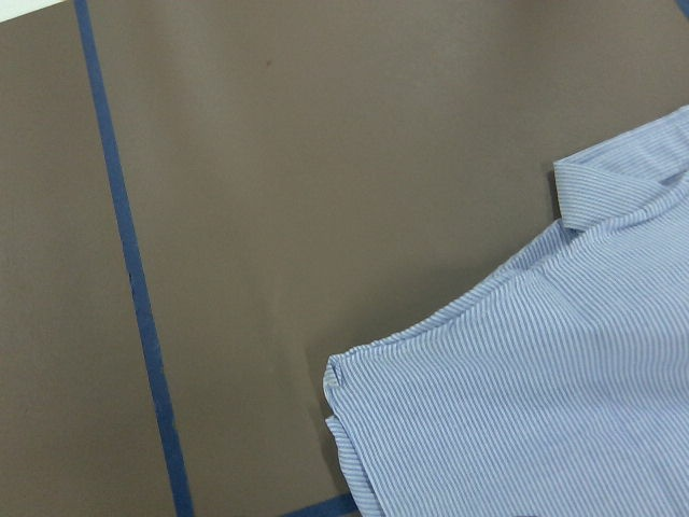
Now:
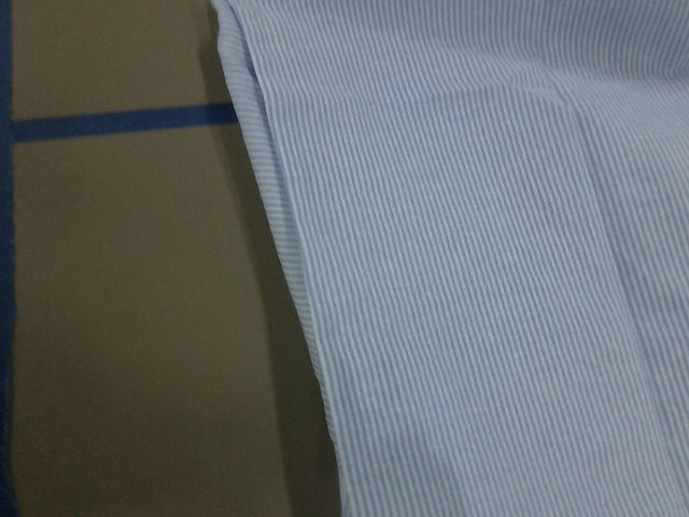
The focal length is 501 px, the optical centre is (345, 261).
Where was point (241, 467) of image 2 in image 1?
out of view
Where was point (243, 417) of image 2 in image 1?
out of view
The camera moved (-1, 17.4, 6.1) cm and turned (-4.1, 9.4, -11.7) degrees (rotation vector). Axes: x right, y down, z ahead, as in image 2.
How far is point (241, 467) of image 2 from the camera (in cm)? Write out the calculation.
In image 1: out of view, so can't triangulate
Depth ≈ 17.6 cm
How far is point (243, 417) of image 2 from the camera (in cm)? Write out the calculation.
In image 1: out of view, so can't triangulate
Depth ≈ 18.0 cm
